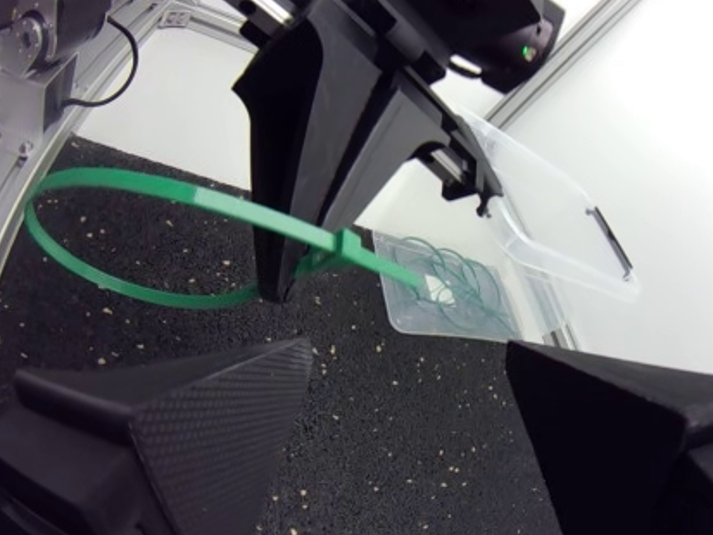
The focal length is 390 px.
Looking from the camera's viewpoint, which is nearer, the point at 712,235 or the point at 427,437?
the point at 427,437

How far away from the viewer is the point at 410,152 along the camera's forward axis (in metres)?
0.126

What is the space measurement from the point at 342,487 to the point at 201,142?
1.231 feet

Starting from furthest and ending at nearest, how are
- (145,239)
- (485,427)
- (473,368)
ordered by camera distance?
(473,368) → (485,427) → (145,239)

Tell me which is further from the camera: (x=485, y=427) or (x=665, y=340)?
(x=665, y=340)

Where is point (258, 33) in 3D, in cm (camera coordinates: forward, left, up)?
(12.3, 3.9, 8.4)

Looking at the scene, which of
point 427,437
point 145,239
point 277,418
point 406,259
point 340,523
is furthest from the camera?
point 406,259

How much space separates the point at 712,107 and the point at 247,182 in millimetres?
682

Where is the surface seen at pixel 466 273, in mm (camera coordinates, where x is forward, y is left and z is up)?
(513, -148, -9)

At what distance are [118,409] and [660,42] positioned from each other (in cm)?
82.9

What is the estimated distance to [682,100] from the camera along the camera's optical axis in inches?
16.91

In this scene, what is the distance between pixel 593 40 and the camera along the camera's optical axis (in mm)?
589

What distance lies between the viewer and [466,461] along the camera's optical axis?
1.104 feet

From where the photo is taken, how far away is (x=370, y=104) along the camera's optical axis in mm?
124

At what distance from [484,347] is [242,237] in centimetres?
30.3

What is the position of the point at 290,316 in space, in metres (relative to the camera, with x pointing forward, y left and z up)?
(0.339, 0.058, -0.043)

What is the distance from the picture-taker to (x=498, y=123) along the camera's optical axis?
2.507ft

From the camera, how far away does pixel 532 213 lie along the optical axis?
49.9cm

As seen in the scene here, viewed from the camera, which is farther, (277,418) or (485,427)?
(485,427)

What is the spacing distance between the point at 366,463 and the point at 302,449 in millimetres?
55

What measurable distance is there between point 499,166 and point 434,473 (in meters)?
0.338

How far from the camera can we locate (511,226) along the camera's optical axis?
0.255 meters

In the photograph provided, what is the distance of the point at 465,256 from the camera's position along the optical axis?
1.786 ft
